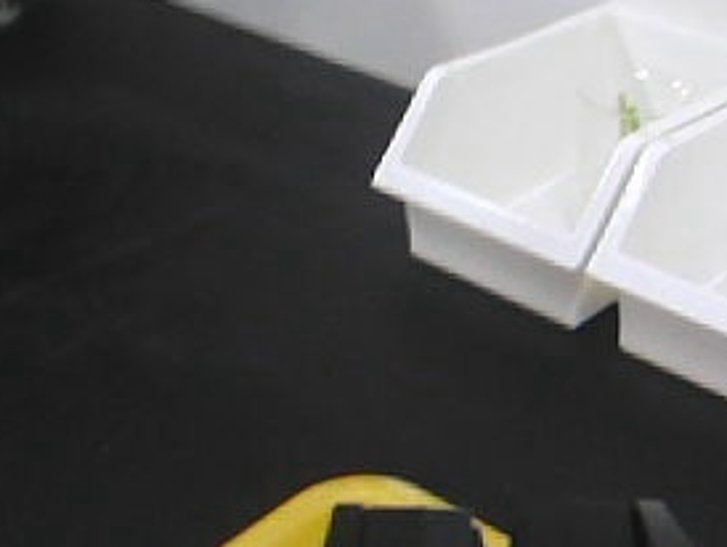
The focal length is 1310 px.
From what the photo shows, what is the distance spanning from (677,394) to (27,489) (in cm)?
33.0

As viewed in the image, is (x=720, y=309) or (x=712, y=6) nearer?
(x=720, y=309)

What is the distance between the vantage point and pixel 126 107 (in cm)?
103.2

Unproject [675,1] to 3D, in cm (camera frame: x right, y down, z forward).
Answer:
(20.9, -18.3, 86.4)

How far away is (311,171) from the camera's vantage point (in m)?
0.933

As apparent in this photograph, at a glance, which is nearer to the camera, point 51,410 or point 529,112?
point 51,410

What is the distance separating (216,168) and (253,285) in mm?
168

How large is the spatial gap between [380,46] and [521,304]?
0.382 metres

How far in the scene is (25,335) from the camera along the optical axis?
29.54 inches

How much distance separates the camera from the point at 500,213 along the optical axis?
2.403ft

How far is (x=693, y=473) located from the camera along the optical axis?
2.069 feet

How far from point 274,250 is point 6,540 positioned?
282 millimetres

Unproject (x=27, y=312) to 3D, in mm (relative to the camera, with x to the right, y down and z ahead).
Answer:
(-190, 22, 773)

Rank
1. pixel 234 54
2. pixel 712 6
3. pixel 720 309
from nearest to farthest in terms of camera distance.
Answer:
1. pixel 720 309
2. pixel 712 6
3. pixel 234 54

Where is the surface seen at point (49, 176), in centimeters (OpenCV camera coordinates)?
(-21.4, -6.7, 92.7)

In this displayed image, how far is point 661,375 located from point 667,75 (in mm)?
258

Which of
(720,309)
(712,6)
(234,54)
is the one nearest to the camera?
(720,309)

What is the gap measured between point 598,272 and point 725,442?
110 millimetres

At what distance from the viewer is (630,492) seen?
619 millimetres

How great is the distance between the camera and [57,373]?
719 millimetres

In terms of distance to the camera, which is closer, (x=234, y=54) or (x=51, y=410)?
(x=51, y=410)

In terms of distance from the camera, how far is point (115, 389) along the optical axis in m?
0.703

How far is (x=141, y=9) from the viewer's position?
4.050 ft
